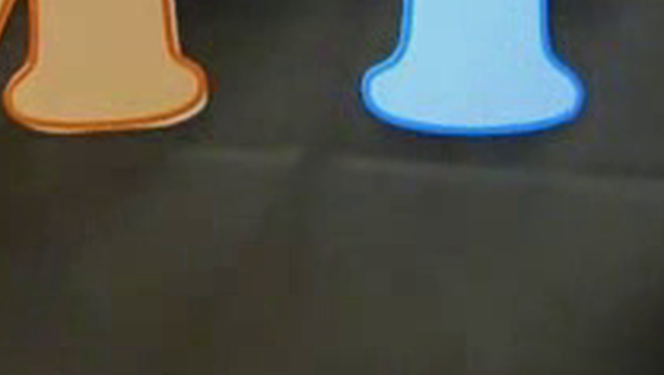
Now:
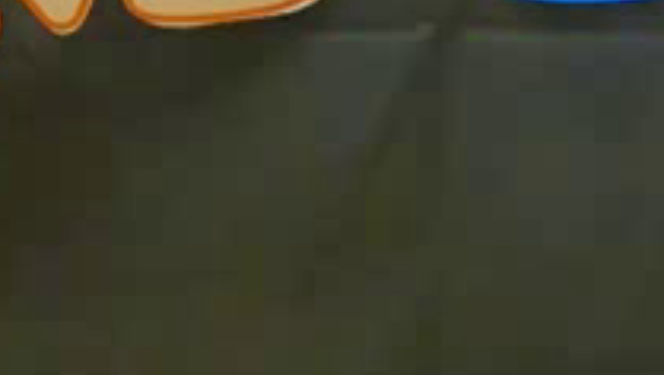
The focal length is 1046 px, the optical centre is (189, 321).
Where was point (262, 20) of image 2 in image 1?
[137, 131]
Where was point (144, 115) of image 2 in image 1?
[17, 213]
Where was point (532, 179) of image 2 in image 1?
[382, 302]
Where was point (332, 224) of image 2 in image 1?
[181, 332]
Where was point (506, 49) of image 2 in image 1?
[374, 176]
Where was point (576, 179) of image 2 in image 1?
[426, 305]
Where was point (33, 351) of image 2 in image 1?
out of view
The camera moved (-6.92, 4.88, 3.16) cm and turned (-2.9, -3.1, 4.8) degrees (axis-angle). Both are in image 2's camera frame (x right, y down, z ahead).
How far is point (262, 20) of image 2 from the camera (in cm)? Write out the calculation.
In image 1: (137, 131)
Lens distortion: too large to triangulate
Depth by eye ≈ 71.0 cm
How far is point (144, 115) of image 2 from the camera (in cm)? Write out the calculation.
In image 1: (17, 213)
Lens distortion: too large to triangulate
Depth by eye ≈ 74.5 cm
